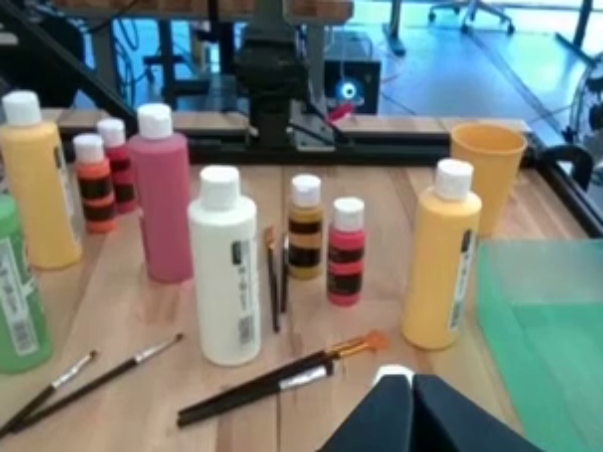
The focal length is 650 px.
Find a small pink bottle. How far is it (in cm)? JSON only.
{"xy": [158, 146], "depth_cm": 54.0}
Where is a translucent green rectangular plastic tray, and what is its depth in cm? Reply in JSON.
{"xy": [588, 301], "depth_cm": 62.8}
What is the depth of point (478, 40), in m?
4.440
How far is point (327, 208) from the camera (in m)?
0.756
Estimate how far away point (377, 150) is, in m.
0.858
